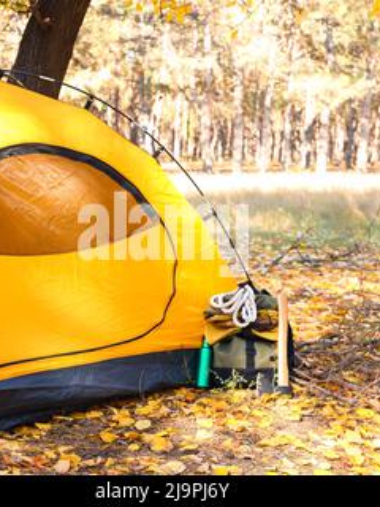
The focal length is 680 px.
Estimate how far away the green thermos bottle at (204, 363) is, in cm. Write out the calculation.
Edges: (205, 339), (202, 388)
Actual size: about 35.7 cm
Size in pixels = sqrt((205 - 202)^2 + (388 - 339)^2) = 49 px
Depth = focal length * actual size / size in pixels = 680 * 35.7 / 49 = 495.4 cm
